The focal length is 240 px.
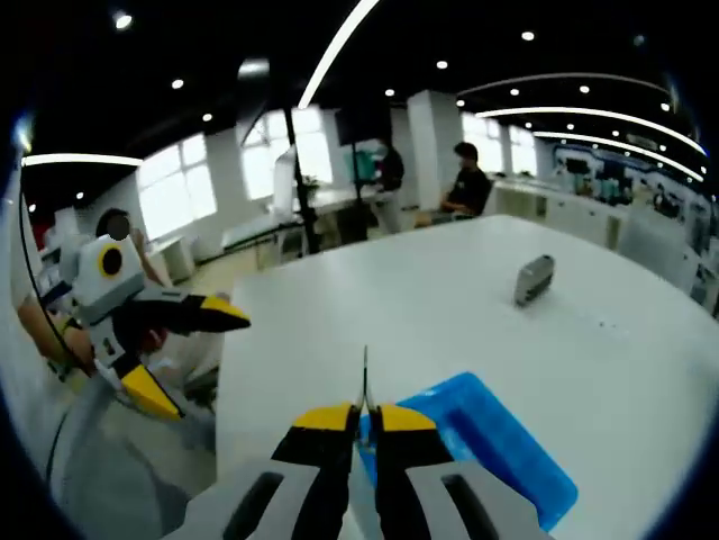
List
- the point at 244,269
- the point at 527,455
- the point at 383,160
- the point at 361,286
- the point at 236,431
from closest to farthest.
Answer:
the point at 527,455 < the point at 236,431 < the point at 361,286 < the point at 383,160 < the point at 244,269

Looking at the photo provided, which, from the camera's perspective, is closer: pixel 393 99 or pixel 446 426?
pixel 446 426

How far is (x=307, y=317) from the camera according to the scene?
0.418 m

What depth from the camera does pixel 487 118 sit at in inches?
153.53

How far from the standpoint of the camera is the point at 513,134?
4.218 metres

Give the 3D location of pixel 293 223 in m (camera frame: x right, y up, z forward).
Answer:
(-0.223, 0.205, 0.727)

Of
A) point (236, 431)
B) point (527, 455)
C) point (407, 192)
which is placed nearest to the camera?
point (527, 455)

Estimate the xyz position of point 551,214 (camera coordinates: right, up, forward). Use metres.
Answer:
(1.974, 0.763, 1.846)

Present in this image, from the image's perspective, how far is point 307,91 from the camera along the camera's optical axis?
97.36 inches

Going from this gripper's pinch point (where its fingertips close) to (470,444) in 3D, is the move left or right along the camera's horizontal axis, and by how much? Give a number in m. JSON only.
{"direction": "right", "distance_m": 0.097}

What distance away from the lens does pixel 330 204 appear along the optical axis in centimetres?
197.4

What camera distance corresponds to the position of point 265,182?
349.4 centimetres

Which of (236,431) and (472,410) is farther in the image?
(236,431)

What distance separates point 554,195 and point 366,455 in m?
2.849

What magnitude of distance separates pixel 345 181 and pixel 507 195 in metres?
2.724

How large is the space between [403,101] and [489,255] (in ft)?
15.082

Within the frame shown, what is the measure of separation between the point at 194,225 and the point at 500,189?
4812 millimetres

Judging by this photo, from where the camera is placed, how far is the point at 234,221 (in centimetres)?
354.0

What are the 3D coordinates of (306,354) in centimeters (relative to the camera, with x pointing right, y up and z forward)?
(-8.3, -9.9, 33.0)

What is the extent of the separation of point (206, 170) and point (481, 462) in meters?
4.486

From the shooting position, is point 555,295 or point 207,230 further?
point 207,230

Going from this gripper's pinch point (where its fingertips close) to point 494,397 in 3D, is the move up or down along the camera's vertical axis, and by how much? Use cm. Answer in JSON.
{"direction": "down", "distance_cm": 3.3}

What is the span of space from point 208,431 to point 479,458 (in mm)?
304

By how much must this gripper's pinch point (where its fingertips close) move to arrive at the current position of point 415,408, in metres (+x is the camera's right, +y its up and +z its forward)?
(0.042, -0.046, 0.063)

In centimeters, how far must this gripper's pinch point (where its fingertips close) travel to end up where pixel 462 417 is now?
14.2

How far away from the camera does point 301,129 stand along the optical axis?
3.357 meters

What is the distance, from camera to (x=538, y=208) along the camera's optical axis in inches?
109.25
